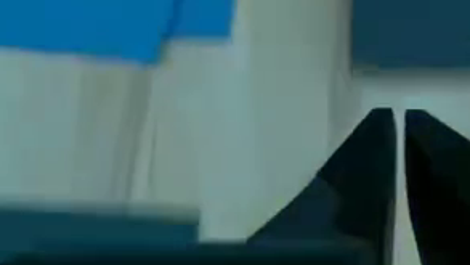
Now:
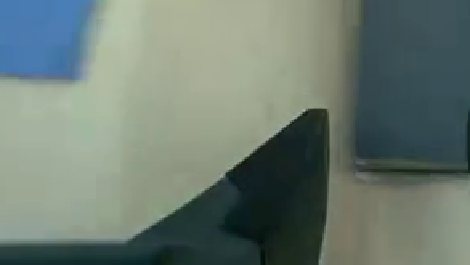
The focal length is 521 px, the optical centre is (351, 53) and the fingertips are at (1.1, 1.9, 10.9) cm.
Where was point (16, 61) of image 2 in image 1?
[204, 29]
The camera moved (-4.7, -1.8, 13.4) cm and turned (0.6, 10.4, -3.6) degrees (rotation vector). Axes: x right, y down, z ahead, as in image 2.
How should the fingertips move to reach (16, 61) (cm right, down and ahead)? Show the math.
Match in image 1: (204, 29)
Lens distortion: small
Corrected for the turn = (204, 29) rotated by (-0.6, -10.4, 3.6) degrees = (97, 20)
Disparity in x = 97 - 16 = 81 px
Pixels from centre = 97 - 351 = -254 px
Depth = (focal length * move right - pixels from centre * move ahead) / disparity = (521 * (-4.7) - (-254) * 13.4) / 81 = (-2448.7 - (-3403.6)) / 81 = 954.9 / 81 = 11.8 cm
Right of the camera = (x - centre x) * depth / focal length = (16 - 351) * 11.8 / 521 = -7.6 cm
Down from the camera = (y - centre y) * depth / focal length = (61 - 53) * 11.8 / 521 = 0.2 cm
Offset = (right, down, depth) - fingertips = (-7.6, 0.2, 11.8) - (1.1, 1.9, 10.9) = (-8.7, -1.7, 0.9) cm
Between the fingers? no
